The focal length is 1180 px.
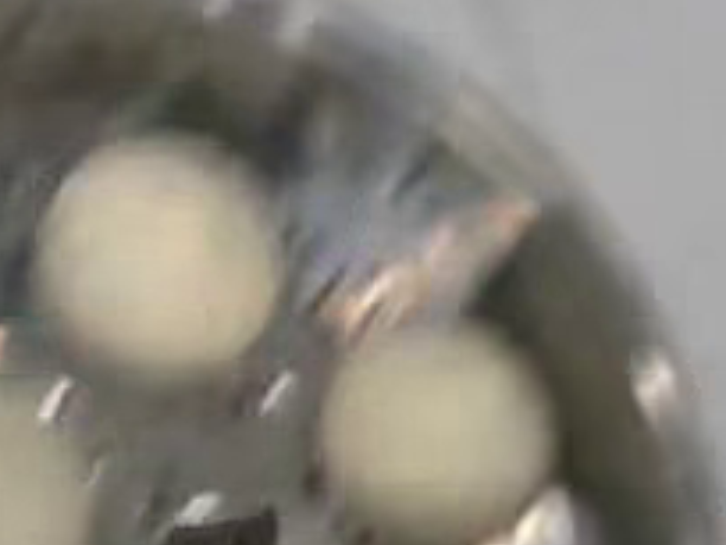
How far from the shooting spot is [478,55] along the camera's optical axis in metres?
0.75

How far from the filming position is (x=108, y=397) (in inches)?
14.28

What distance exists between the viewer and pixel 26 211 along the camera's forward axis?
1.274 feet

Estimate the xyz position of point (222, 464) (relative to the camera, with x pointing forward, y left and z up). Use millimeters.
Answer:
(365, 42, -58)

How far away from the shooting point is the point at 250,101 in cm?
40.6

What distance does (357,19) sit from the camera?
0.72m

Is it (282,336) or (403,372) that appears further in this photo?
(282,336)

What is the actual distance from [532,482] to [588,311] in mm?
58

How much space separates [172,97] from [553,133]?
14.69 inches

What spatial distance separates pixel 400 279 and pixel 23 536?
16.4cm

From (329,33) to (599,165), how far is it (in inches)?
13.64

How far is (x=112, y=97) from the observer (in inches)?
15.89

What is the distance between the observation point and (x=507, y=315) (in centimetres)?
39.8

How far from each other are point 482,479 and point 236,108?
0.15m

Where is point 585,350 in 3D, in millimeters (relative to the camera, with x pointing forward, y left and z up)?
(375, -72, -25)

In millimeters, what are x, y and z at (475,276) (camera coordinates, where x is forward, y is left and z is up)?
(404, -39, -1)

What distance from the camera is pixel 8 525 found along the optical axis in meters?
0.29

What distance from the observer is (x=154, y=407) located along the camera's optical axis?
1.203 ft

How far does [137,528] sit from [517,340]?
13.7cm
